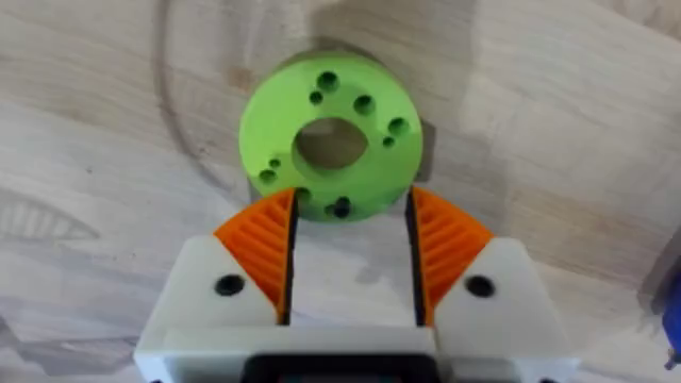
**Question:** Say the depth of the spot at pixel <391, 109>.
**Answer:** 17.6 centimetres

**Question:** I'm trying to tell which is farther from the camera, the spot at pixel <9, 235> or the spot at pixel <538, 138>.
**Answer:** the spot at pixel <9, 235>

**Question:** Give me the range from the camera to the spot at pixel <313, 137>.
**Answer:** 20.4 centimetres

